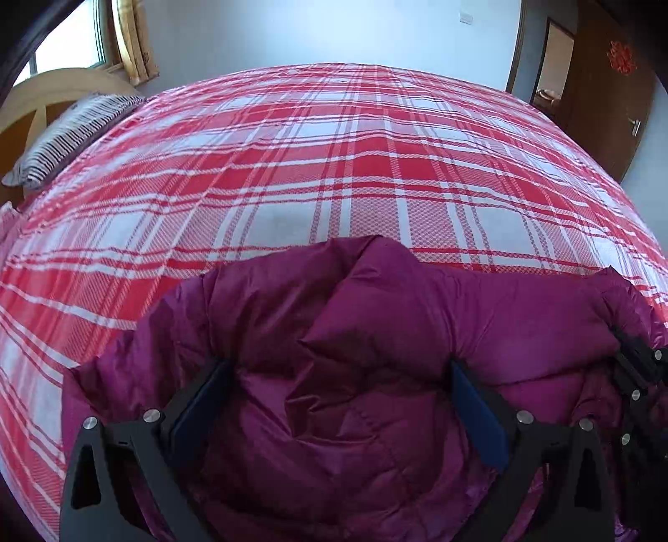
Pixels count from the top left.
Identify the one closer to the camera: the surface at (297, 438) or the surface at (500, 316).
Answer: the surface at (297, 438)
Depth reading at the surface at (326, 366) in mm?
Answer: 92 mm
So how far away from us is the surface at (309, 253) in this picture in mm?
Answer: 110 mm
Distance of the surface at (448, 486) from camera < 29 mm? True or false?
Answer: false
